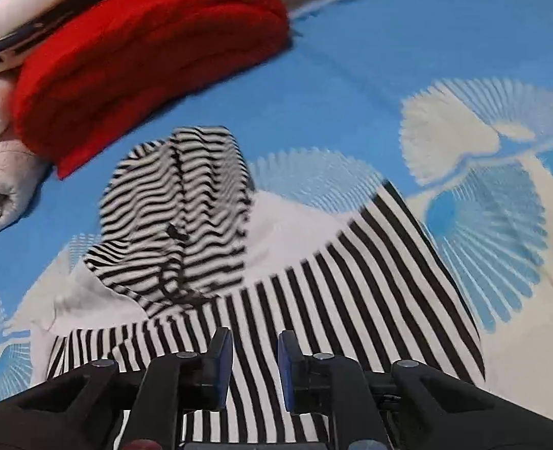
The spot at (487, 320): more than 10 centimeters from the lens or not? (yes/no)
yes

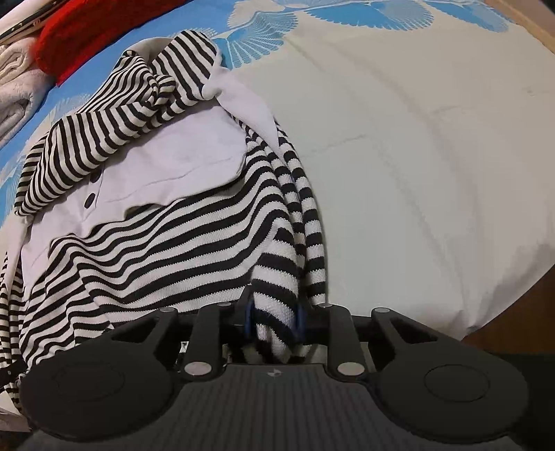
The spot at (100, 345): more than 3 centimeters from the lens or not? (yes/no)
yes

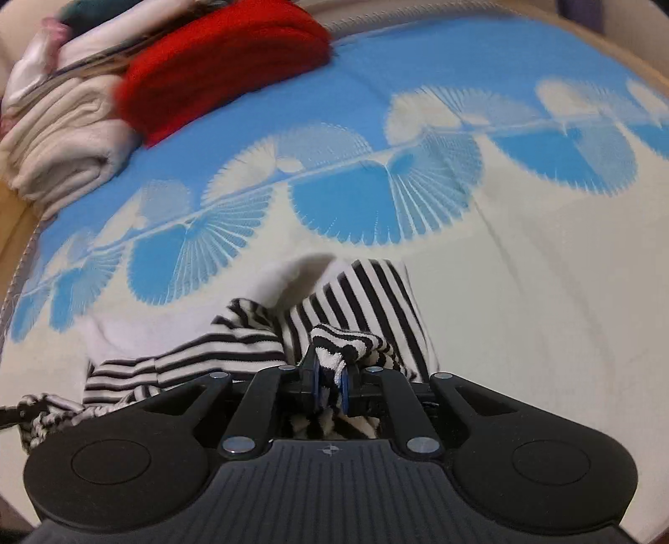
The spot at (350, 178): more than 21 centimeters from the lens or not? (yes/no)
yes

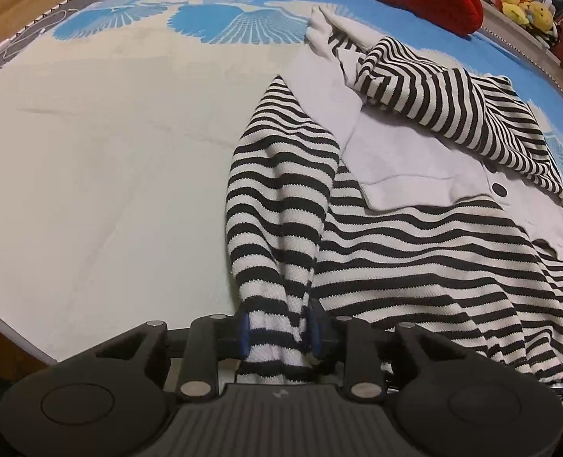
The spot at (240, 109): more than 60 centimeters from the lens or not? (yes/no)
no

